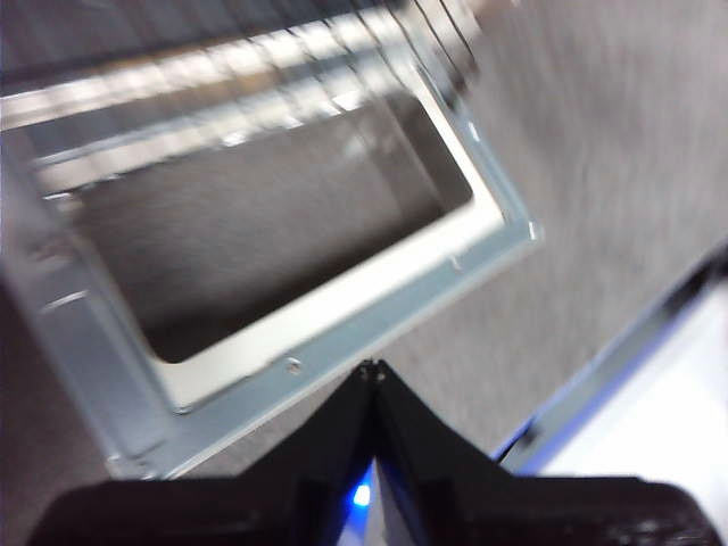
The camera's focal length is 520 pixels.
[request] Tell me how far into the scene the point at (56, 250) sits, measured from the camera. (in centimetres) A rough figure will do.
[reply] 24 centimetres
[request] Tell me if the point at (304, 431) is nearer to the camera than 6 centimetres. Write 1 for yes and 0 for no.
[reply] 0
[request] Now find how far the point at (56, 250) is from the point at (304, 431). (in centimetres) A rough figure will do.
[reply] 20 centimetres
